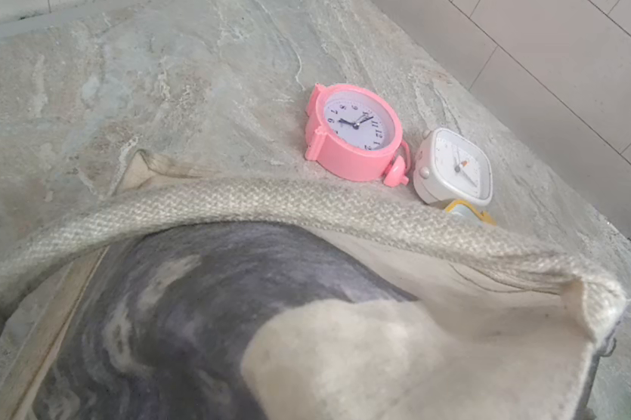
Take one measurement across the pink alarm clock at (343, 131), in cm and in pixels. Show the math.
Actual size ≈ 10.8 cm
Endpoints: (305, 126), (402, 140)
Apparent size = √((402 − 305)² + (140 − 126)²) = 98 px
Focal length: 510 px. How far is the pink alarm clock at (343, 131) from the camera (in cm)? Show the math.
Depth = focal length × actual size ÷ apparent size = 510 × 10.8 ÷ 98 = 56.2 cm
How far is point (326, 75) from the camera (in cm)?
63.2
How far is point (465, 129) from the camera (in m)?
0.69
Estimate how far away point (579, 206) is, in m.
0.70
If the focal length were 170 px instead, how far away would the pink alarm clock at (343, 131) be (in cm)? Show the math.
Depth = focal length × actual size ÷ apparent size = 170 × 10.8 ÷ 98 = 18.7 cm
